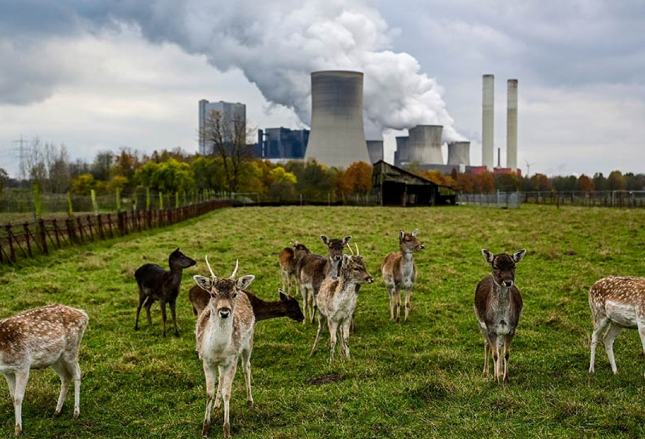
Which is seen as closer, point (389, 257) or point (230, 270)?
point (389, 257)

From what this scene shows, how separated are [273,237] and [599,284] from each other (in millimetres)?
16102

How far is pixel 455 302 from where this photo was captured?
450 inches

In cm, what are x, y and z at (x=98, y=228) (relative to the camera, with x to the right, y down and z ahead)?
(-792, 31, 2219)

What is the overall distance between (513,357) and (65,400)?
5.37 m

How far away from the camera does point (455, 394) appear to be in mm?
6465

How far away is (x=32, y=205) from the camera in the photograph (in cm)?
2201

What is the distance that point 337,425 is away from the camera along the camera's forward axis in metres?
5.76

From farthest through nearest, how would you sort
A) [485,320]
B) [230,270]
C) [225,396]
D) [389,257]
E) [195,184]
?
1. [195,184]
2. [230,270]
3. [389,257]
4. [485,320]
5. [225,396]

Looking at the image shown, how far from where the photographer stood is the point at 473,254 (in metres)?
17.5

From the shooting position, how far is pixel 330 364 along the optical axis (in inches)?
302

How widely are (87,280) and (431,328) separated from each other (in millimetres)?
8233

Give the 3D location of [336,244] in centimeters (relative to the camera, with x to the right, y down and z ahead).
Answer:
(23, 42, 1036)

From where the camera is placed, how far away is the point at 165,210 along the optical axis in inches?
1226

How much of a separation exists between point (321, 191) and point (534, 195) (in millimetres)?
26306

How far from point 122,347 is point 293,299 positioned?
247 centimetres

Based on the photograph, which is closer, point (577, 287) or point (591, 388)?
point (591, 388)

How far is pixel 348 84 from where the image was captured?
7606 cm

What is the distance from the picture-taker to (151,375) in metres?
7.34

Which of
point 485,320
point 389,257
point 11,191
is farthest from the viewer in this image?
point 11,191

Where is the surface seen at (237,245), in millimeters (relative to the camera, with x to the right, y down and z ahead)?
(-2771, 840, 20373)

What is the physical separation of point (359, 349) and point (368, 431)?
291cm

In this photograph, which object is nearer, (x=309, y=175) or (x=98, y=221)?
(x=98, y=221)
